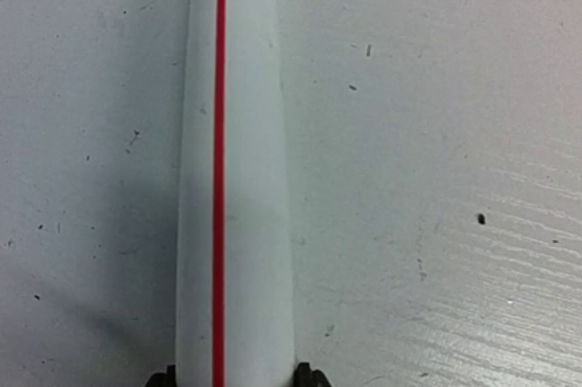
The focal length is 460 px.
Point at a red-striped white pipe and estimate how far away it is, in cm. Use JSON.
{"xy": [235, 283], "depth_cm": 10.2}
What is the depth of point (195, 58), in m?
0.13
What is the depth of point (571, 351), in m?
0.08
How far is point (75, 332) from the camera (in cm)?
11.4
